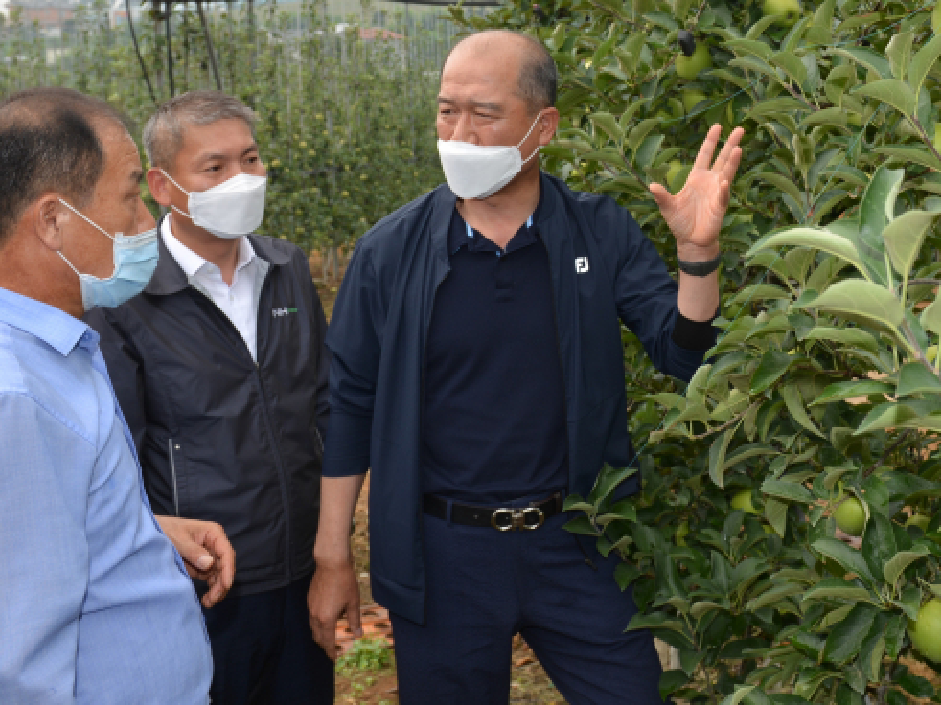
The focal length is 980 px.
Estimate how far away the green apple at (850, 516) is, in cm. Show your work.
Opposite edges: (850, 496), (850, 536)
Actual span ≈ 5.6 cm
Span in the image = 536 − 496 = 40 px
Distance from the camera = focal length × actual span / span in the image = 980 × 5.6 / 40 = 137.2 cm
